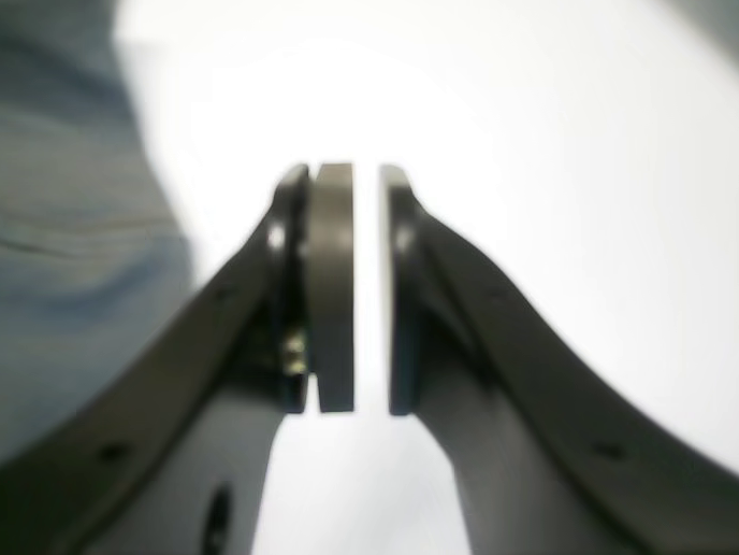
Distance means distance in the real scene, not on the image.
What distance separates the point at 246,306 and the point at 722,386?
34.3cm

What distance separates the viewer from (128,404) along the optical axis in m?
0.064

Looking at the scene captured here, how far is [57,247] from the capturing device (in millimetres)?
162

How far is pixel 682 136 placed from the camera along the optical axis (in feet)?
1.347

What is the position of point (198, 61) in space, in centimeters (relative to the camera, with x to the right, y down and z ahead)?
(-6.3, -8.0, 21.2)

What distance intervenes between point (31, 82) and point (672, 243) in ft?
1.128

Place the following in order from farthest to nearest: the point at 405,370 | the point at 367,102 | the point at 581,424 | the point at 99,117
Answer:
the point at 367,102 > the point at 99,117 > the point at 405,370 > the point at 581,424

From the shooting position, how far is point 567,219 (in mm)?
310

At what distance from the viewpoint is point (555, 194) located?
311 mm

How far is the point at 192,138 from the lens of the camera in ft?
0.664

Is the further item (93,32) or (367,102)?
(367,102)

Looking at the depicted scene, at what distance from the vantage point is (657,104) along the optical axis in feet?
1.325

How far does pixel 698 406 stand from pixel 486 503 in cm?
29.5

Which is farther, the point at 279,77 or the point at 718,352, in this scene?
the point at 718,352

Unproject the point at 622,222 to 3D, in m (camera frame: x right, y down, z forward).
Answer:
(0.143, -0.032, 0.337)

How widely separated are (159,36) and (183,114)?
32mm

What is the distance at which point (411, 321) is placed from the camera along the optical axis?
90 mm

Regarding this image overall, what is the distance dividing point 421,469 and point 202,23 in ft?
0.609

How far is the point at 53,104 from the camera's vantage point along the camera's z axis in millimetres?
173

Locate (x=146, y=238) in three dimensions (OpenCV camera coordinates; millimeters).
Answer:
(-67, -12, 176)

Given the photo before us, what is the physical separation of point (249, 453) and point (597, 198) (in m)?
0.294

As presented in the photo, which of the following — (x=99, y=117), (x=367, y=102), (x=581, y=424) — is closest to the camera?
(x=581, y=424)
